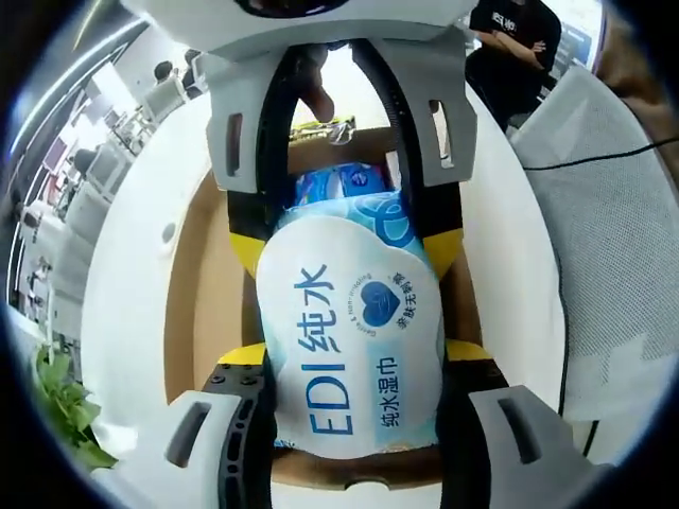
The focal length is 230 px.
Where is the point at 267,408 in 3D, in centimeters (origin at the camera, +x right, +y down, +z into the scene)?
(-3.0, 6.0, 6.3)

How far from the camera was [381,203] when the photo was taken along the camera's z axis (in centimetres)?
10.1

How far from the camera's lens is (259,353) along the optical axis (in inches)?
3.38

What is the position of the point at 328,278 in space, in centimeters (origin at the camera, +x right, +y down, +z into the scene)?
(-0.8, 1.2, 8.4)

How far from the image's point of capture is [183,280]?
220 millimetres

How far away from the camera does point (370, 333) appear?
0.076m

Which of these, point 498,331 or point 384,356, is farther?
point 498,331

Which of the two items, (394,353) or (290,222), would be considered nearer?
(394,353)

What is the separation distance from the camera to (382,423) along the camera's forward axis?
0.065m

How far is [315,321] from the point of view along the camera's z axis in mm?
80

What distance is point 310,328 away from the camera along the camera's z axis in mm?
80

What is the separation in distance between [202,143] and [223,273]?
1.283 ft

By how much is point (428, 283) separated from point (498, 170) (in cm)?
28.0

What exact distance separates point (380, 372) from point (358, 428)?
0.085 ft

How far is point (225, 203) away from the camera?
264mm

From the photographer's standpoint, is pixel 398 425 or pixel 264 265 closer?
pixel 398 425
